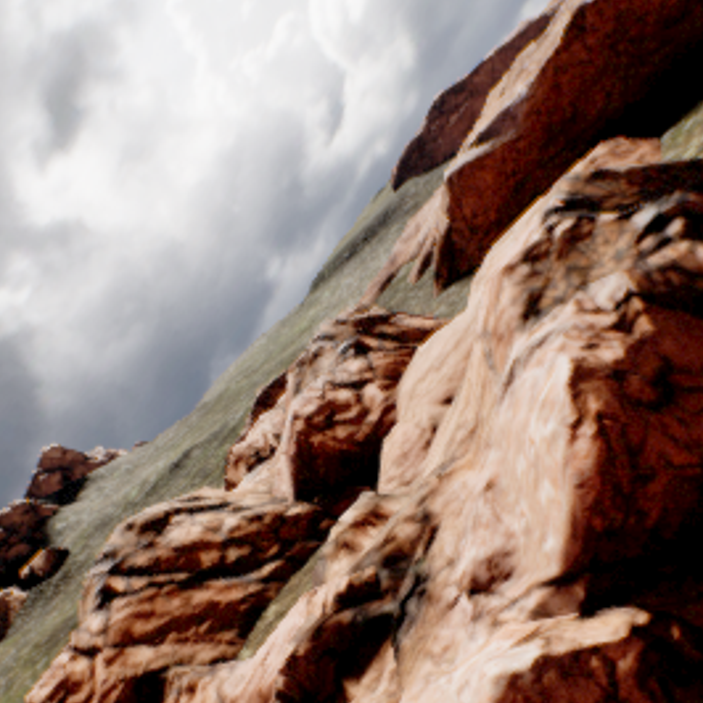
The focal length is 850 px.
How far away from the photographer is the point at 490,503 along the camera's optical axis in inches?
844

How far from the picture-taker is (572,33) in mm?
53699

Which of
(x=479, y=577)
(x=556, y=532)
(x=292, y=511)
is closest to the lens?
(x=556, y=532)

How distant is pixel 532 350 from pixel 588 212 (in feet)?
19.0

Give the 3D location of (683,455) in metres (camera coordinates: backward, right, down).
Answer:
(-16.58, 6.46, 2.16)

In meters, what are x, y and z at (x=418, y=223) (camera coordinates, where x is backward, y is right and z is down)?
(-80.82, 6.02, -10.81)

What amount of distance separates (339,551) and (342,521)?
5.66 ft

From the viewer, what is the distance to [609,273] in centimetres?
2174

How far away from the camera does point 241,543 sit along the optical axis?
38258mm

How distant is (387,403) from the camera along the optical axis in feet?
136

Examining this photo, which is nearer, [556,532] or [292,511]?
[556,532]

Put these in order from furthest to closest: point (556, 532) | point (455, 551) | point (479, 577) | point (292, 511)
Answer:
1. point (292, 511)
2. point (455, 551)
3. point (479, 577)
4. point (556, 532)

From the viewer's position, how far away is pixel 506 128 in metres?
55.5

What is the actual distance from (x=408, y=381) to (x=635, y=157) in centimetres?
1688

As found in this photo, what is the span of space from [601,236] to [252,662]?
62.9 ft

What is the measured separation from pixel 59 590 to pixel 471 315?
51.9m

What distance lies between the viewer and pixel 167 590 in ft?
122

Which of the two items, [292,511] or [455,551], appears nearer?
[455,551]

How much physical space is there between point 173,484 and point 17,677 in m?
21.3

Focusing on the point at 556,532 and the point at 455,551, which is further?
the point at 455,551

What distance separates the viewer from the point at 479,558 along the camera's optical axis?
20.9 metres

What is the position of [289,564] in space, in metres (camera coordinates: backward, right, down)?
(-36.98, -2.83, 9.76)

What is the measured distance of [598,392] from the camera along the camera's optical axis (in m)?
17.3
